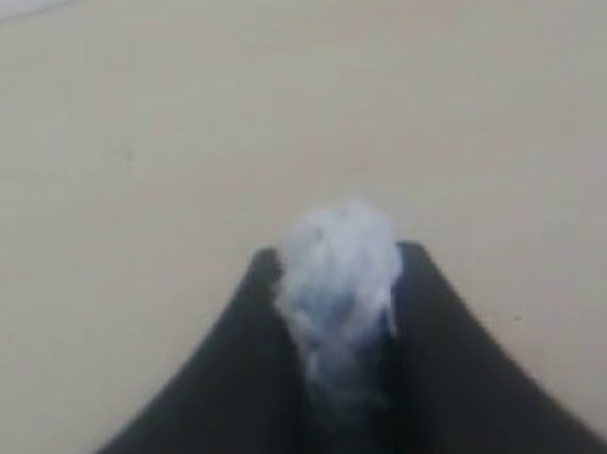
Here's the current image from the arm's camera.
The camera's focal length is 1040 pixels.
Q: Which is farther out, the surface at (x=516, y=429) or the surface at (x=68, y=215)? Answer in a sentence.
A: When the surface at (x=516, y=429) and the surface at (x=68, y=215) are compared by camera distance, the farther is the surface at (x=68, y=215).
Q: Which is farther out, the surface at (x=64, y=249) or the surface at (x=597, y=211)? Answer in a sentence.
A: When the surface at (x=64, y=249) and the surface at (x=597, y=211) are compared by camera distance, the farther is the surface at (x=64, y=249).
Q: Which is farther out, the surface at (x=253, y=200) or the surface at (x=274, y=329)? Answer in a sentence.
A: When the surface at (x=253, y=200) and the surface at (x=274, y=329) are compared by camera distance, the farther is the surface at (x=253, y=200).
